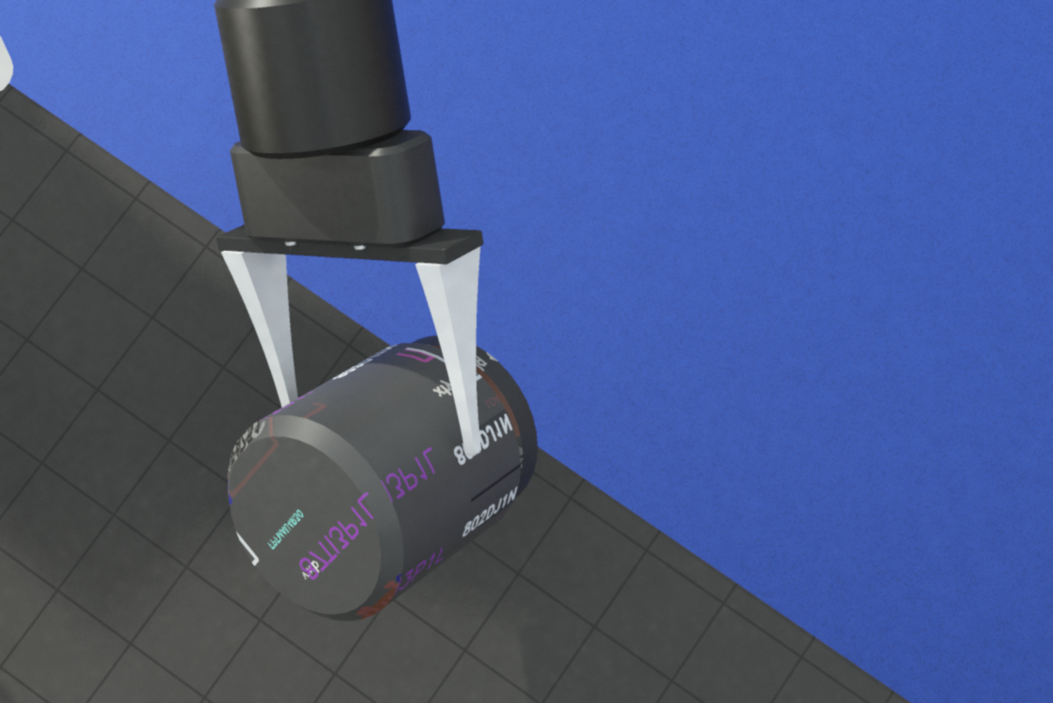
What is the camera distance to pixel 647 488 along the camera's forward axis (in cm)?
159.0

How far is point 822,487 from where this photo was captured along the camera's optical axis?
1589 mm

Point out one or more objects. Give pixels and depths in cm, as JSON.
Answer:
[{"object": "jar", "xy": [377, 478], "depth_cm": 66.0}]

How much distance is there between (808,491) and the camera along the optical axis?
1.588 m

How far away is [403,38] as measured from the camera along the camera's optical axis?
5.523ft

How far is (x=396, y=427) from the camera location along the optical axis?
0.679 meters

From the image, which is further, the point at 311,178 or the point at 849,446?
the point at 849,446

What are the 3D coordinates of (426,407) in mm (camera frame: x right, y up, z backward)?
(-38, -21, -694)

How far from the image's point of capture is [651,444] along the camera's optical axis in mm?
1599

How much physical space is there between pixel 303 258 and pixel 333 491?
0.990 meters

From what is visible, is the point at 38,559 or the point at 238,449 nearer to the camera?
the point at 238,449

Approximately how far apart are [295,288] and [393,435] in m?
0.198

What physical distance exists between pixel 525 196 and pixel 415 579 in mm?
988

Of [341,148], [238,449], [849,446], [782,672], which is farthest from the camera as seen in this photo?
[849,446]

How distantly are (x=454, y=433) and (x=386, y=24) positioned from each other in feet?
0.515

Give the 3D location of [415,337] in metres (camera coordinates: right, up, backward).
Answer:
(-0.100, 0.013, -1.622)

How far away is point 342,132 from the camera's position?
646mm

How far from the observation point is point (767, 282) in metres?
1.629
